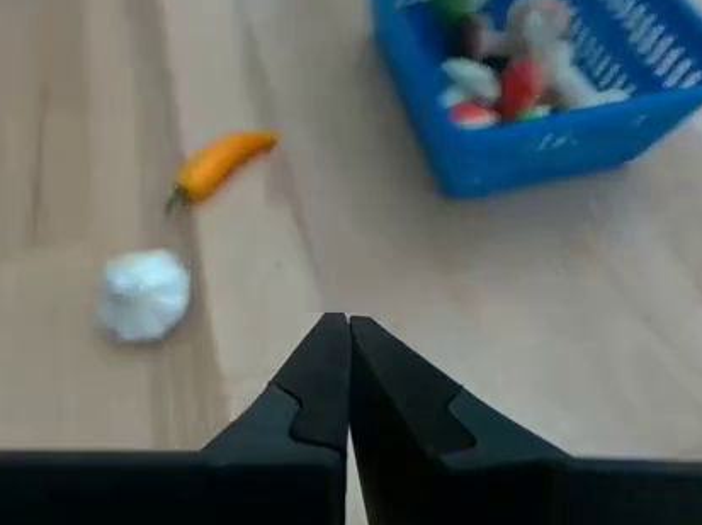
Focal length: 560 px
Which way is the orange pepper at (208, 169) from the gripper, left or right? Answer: left
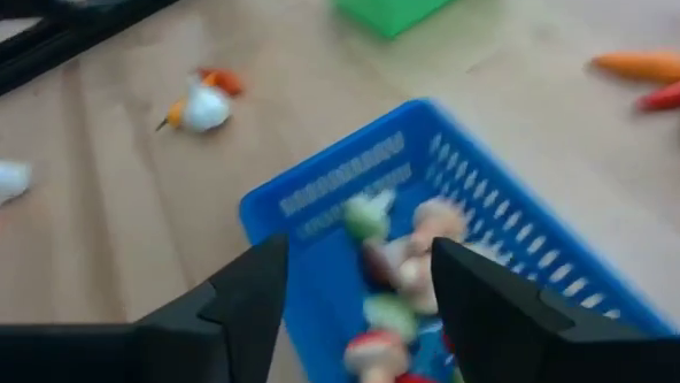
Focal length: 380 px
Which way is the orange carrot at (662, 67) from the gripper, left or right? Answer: right
